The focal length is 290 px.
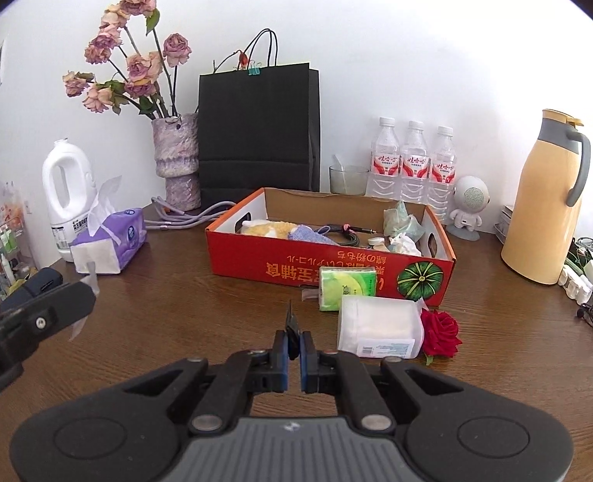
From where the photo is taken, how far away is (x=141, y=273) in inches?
16.37

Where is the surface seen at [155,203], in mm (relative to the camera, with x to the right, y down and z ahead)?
(-344, -98, 644)

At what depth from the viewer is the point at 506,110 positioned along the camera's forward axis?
18.58 inches

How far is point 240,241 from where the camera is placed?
37.1 cm

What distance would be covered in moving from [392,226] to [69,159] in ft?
2.020

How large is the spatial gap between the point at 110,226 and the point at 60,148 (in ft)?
0.663

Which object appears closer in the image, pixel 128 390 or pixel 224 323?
pixel 128 390

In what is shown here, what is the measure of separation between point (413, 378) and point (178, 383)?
6.9 cm

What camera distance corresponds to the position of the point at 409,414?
0.193 ft

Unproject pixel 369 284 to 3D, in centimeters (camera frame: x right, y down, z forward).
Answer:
(8.5, 4.9, 32.4)

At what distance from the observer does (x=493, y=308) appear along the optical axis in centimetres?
33.4

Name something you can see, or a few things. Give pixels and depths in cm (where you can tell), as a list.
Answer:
- cable (344, 229)
- red box (240, 257): 38.3 cm
- red rose (441, 332): 25.4 cm
- blue cloth (305, 236)
- thin dark strip (291, 320)
- purple tissue pack (112, 243): 38.5 cm

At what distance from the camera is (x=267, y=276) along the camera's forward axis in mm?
386

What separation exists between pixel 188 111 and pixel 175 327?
59.2 centimetres

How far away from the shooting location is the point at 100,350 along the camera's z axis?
0.259m

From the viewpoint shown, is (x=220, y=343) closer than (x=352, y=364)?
No

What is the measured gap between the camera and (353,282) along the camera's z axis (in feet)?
1.062

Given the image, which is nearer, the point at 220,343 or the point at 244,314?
the point at 220,343
